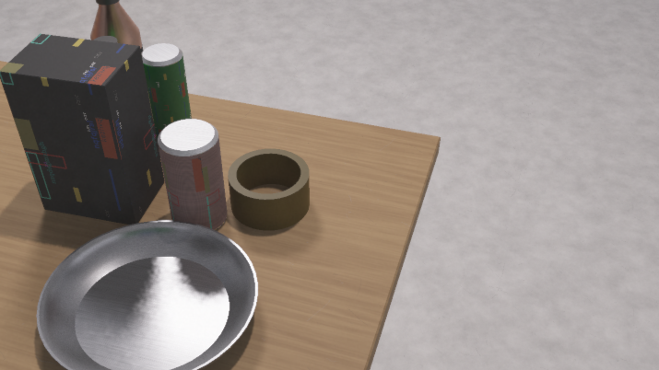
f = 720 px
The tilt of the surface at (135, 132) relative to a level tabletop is 90 deg.
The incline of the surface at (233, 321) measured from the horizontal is 29 deg.
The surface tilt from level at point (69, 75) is 0 deg.
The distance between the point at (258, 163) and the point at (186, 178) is 128 millimetres.
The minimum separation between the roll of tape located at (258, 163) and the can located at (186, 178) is 6 millimetres.
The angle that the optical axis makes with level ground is 40 deg.
